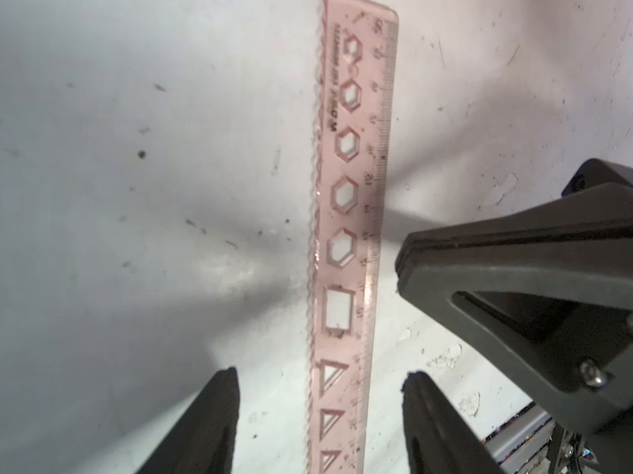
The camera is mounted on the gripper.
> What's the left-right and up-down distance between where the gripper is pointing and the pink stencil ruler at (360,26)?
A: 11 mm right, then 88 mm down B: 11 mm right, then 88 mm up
B
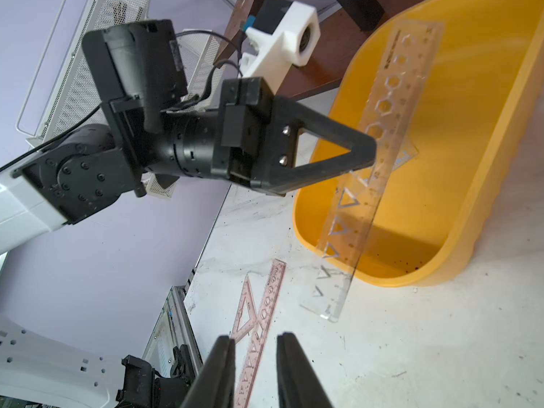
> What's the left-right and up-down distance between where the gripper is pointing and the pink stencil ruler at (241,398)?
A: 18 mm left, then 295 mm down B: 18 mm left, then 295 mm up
A
